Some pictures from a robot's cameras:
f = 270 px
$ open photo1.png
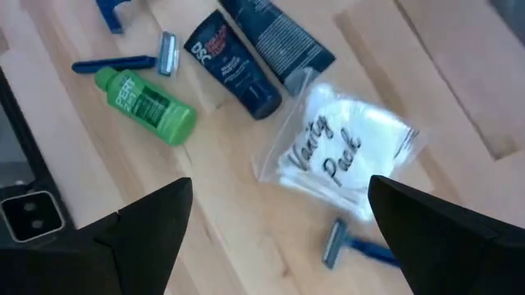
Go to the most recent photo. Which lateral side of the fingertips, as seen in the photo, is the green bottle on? left
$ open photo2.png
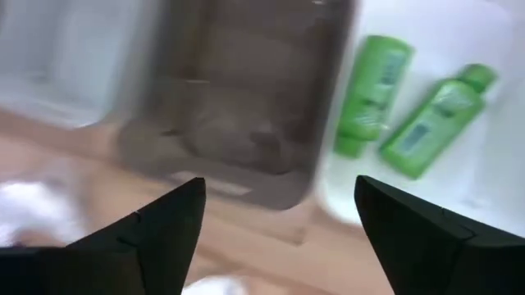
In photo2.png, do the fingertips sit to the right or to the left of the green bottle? left
